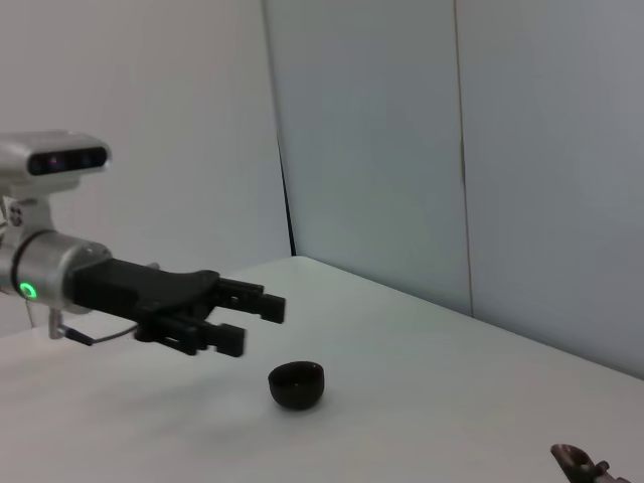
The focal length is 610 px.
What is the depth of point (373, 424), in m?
0.52
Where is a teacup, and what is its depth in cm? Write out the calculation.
Position in the image: (297, 384)
Edge pixels: (270, 389), (324, 383)
Apparent size = sqrt((324 - 270)**2 + (389 - 383)**2) = 54 px
Real size ~ 4.9 cm
Distance from the camera = focal length * real size / apparent size = 610 * 4.9 / 54 = 55.4 cm
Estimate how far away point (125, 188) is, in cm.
86.7
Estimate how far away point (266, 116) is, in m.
0.96
